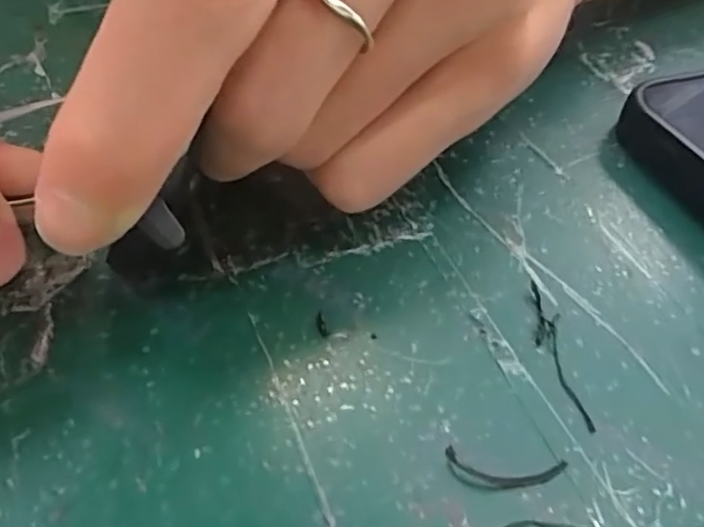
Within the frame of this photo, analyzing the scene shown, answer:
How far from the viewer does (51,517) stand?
0.090m

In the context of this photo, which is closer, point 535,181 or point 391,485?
point 391,485

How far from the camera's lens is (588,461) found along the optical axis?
103mm

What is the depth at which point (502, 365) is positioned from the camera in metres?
0.114

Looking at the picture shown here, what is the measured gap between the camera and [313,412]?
10.5 centimetres

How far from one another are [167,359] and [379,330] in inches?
1.59

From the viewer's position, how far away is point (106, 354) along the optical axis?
10.9cm

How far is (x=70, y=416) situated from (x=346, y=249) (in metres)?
0.063

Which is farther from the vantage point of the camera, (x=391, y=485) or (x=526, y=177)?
(x=526, y=177)

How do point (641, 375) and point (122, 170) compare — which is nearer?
point (122, 170)

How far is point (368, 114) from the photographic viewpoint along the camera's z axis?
0.376 feet

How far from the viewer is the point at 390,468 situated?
0.099 meters

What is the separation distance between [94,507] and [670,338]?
109mm

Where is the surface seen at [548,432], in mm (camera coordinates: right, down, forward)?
(34, 29, 106)

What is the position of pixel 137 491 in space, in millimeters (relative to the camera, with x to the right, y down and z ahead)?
(-34, 36, 94)

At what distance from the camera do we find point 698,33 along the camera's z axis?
205 mm

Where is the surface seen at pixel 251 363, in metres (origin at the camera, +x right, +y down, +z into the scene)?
(-0.019, 0.018, 0.110)

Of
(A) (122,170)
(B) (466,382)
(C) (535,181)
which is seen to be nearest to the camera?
(A) (122,170)

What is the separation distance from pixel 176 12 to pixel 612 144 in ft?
0.410

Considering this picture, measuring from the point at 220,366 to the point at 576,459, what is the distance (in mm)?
63

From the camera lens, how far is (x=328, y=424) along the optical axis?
0.339ft

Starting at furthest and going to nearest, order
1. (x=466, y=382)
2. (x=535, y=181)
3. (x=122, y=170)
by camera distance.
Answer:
(x=535, y=181)
(x=466, y=382)
(x=122, y=170)

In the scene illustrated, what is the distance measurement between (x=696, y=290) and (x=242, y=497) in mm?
102
